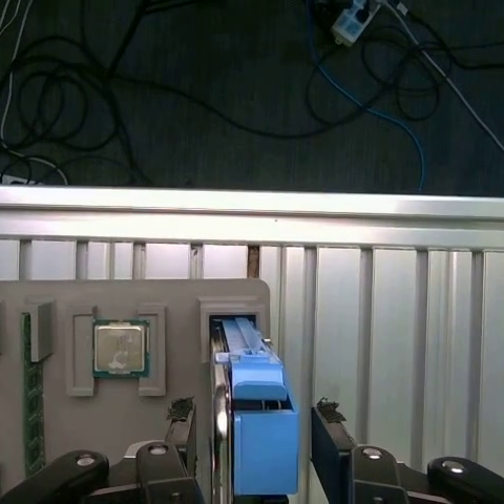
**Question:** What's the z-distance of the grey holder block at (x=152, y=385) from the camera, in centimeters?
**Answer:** That's 27.1 cm.

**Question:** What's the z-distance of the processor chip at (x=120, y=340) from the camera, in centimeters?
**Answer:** That's 26.8 cm.

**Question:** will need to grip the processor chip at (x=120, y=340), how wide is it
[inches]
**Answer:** I'd say 1.3 in.

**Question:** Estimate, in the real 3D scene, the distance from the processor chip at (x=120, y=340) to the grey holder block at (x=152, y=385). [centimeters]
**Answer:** About 3.7 cm, straight-line.

